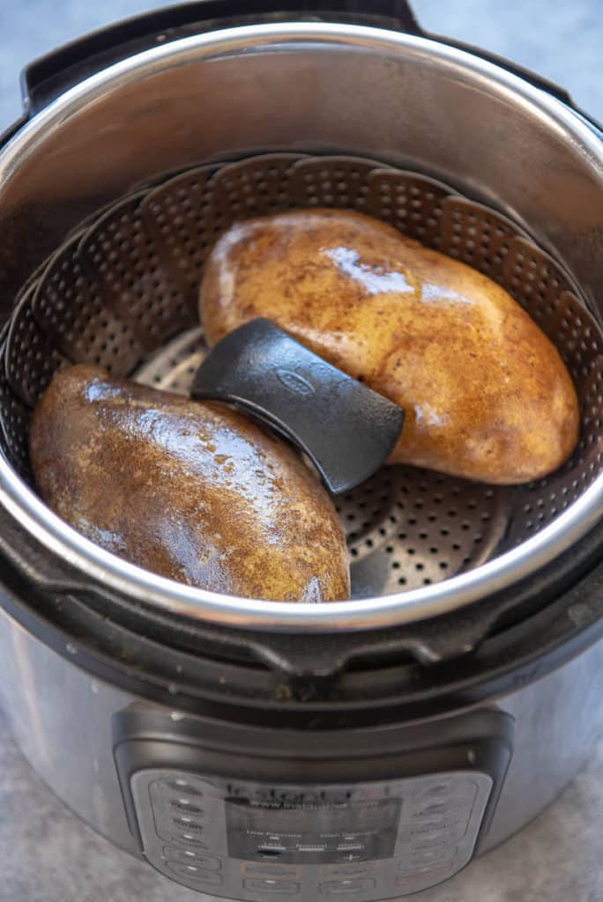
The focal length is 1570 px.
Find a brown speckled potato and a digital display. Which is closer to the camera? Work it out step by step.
Brown speckled potato: pixel (404, 336), depth ≈ 63.9 cm
Digital display: pixel (312, 831), depth ≈ 55.3 cm
Comparison: 55.3 < 63.9
Closer to the camera: digital display
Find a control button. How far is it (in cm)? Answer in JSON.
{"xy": [428, 856], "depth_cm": 59.1}
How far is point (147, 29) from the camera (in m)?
0.673
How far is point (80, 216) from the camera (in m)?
0.684
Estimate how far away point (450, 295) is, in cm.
64.9
